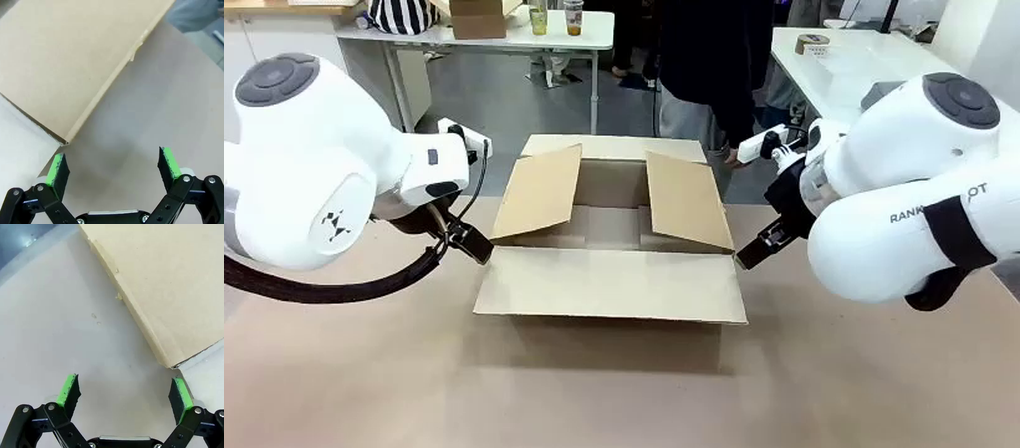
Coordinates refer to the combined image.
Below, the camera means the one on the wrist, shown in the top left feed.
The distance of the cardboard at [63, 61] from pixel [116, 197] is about 20.9cm.
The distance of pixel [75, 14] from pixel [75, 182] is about 22.2cm.
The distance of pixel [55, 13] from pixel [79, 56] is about 6.2cm.
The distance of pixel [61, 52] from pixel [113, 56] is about 4.9cm.
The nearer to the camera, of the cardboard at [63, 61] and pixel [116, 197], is the cardboard at [63, 61].
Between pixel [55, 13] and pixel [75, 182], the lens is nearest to pixel [55, 13].
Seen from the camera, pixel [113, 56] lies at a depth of 15.6cm.
